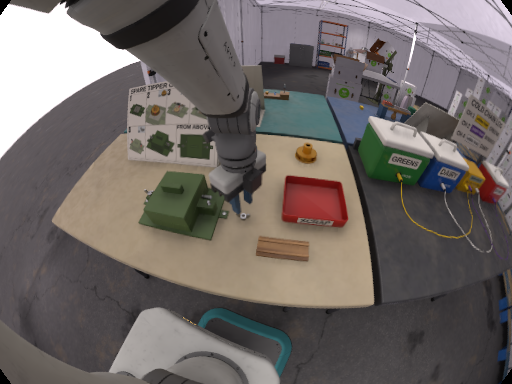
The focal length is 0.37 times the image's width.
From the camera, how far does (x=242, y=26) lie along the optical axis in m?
2.767

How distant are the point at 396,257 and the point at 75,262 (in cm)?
208.5

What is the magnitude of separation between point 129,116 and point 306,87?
3.811m

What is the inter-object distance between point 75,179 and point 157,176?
7.866 feet

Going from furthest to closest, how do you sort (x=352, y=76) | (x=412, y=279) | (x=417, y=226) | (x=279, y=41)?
1. (x=279, y=41)
2. (x=352, y=76)
3. (x=417, y=226)
4. (x=412, y=279)

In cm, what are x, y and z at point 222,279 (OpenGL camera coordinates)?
(-7.2, -18.8, -36.9)

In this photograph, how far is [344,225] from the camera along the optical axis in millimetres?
441

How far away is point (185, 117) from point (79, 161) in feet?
9.531

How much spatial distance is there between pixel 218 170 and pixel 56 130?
24.779ft

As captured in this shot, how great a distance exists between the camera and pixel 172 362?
24.7 cm

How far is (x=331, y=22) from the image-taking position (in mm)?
3827

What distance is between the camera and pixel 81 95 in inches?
286.24

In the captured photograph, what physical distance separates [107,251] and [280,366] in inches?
31.05

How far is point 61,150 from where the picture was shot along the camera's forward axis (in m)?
2.353

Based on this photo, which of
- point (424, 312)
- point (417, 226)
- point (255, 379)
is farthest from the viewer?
point (424, 312)

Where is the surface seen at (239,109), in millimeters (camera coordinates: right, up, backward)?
(-19, 93, -196)

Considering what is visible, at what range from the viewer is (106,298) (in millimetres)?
872

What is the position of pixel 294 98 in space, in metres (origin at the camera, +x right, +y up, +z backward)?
(0.237, 0.575, -1.039)

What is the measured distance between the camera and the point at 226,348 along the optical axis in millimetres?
282

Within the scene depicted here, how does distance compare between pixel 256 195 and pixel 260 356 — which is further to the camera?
pixel 256 195

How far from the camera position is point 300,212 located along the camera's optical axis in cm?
48.0

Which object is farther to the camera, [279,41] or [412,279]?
[279,41]

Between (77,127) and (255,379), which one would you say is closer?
(255,379)
